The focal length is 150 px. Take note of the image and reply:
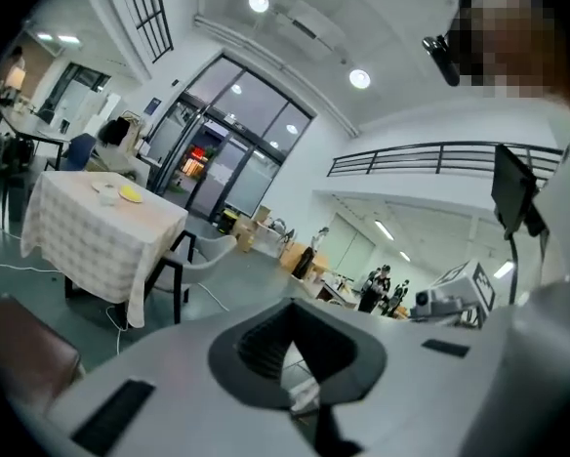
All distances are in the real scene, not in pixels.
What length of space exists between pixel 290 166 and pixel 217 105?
271.0 centimetres

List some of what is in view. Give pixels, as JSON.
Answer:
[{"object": "checked-cloth table", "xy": [91, 241]}, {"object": "pale chair", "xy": [198, 255]}]

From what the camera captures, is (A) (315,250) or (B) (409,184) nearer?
(B) (409,184)

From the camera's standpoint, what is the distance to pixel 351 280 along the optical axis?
21.086 feet

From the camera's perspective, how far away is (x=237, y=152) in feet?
12.050

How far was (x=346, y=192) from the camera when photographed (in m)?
3.348

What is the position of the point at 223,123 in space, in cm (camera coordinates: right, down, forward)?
(-166.2, -275.5, 325.5)

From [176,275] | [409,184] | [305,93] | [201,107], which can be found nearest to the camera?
[176,275]

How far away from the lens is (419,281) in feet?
15.194

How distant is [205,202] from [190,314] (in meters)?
3.309

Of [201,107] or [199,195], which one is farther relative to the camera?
[199,195]

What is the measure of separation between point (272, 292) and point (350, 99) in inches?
207.54

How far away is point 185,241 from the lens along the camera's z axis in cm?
219.5

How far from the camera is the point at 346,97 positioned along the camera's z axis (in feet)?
10.389

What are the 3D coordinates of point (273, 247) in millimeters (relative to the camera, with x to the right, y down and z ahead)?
(-324, 546, 4195)

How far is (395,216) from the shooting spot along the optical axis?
320.8cm

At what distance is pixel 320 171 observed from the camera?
433.2 centimetres

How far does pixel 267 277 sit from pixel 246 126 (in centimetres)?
392.7
